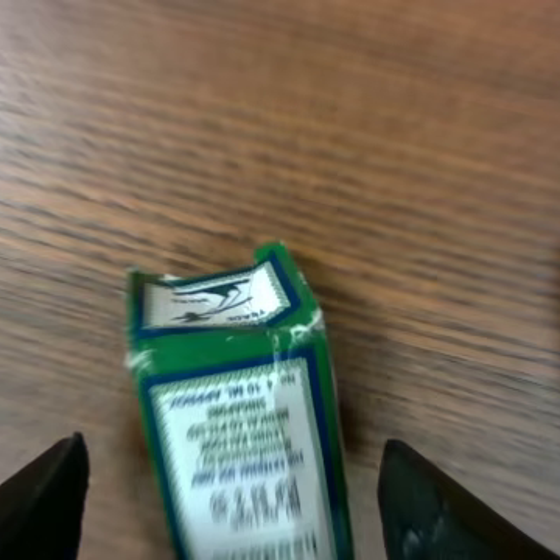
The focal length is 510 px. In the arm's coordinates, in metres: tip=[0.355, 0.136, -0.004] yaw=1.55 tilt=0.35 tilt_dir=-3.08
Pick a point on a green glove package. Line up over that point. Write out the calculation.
Green glove package: at (229, 363)
Going straight down, the gripper lands at: (232, 463)
Offset right in the picture ≈ 0.000 m
Offset up in the picture ≈ 0.025 m
Picture right, in the arm's axes = (cos(yaw), sin(yaw)) = (cos(1.55), sin(1.55)) = (0.021, 1.000)
Picture up, in the arm's axes = (-sin(yaw), cos(yaw)) = (-1.000, 0.021)
Move = offset right × picture right + offset up × picture up = 0.000 × (0.021, 1.000) + 0.025 × (-1.000, 0.021) = (-0.025, 0.001) m
New position = tip + move = (0.355, 0.136) + (-0.025, 0.001) = (0.330, 0.137) m
Length of the move = √((-0.025)² + 0.001²) = 0.025 m
Lined up to begin with (within 0.02 m)? 0.025 ≥ 0.02, so no
